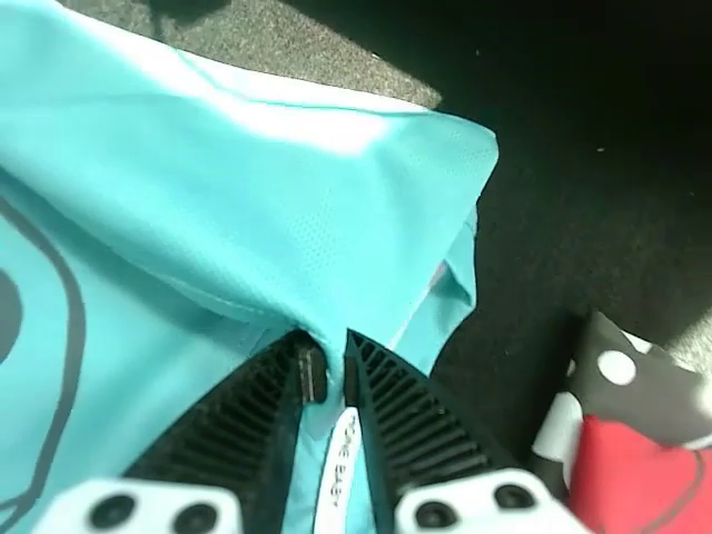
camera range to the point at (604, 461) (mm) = 156
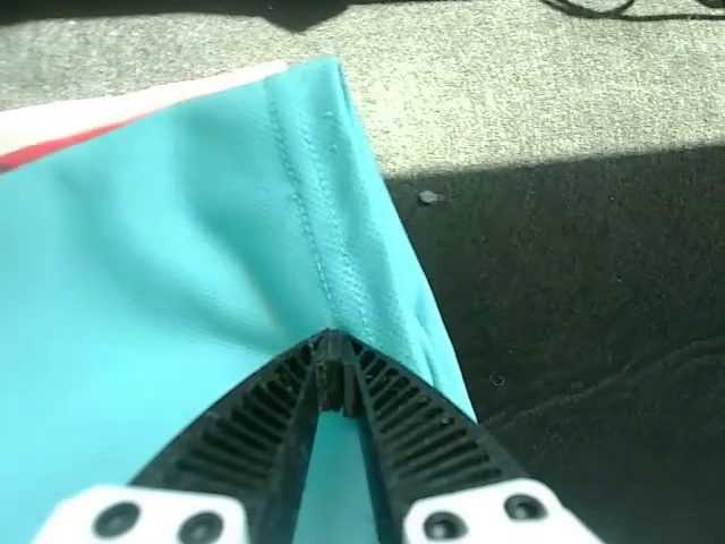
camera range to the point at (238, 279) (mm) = 148
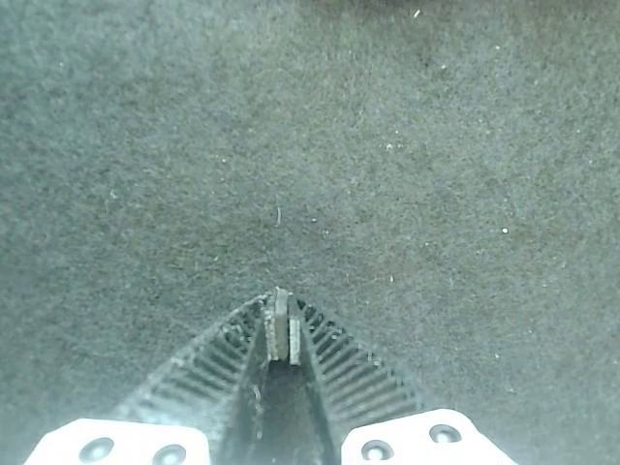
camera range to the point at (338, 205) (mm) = 127
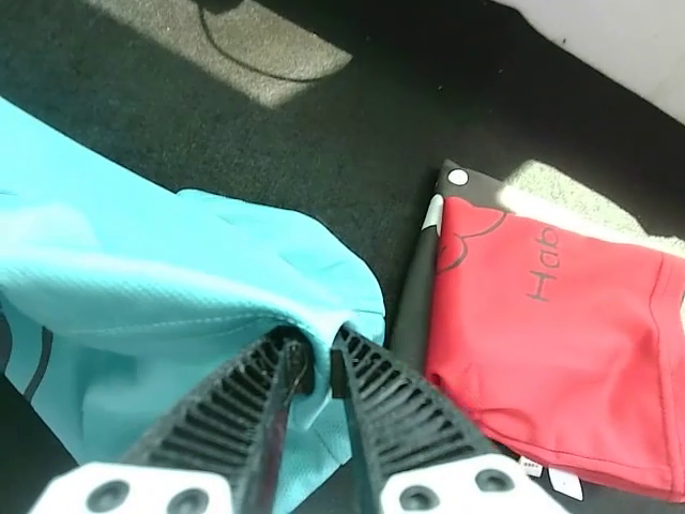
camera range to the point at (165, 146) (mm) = 265
